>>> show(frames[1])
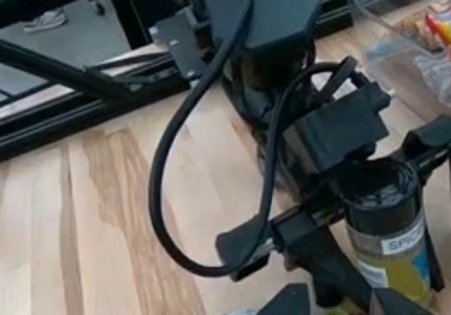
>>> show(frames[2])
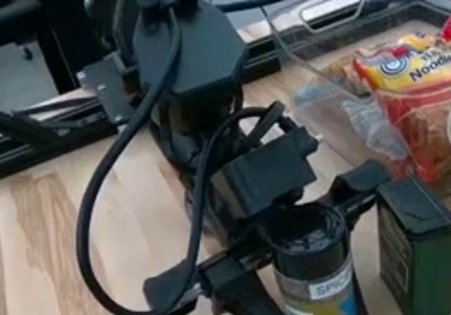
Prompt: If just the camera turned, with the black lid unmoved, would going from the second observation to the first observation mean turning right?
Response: no

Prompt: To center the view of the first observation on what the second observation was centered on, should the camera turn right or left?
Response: right

